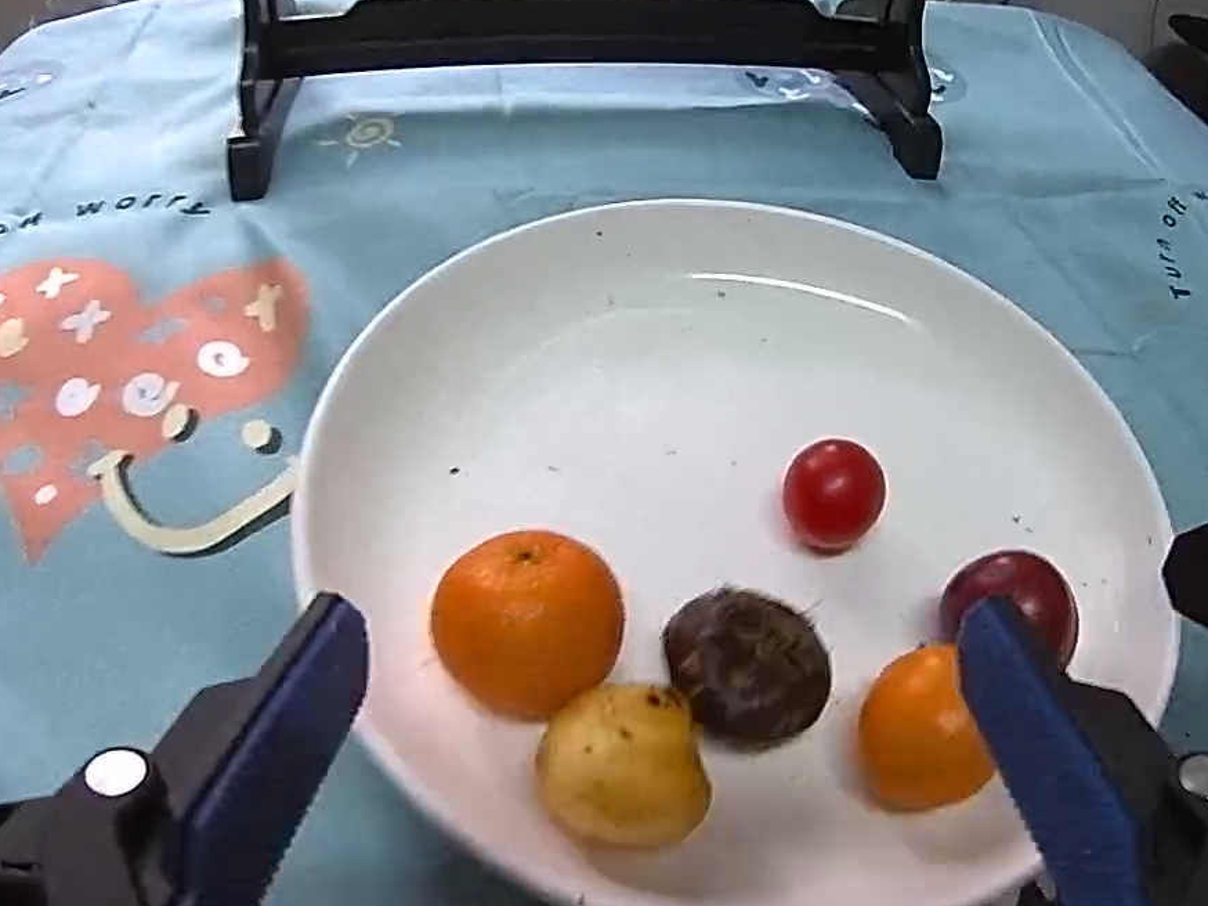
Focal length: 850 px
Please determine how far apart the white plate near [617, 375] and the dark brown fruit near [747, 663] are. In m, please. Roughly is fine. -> Around 0.12 m, point to point.
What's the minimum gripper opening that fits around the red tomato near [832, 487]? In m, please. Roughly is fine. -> Roughly 0.03 m.
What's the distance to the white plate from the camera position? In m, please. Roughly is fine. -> Depth: 0.29 m.
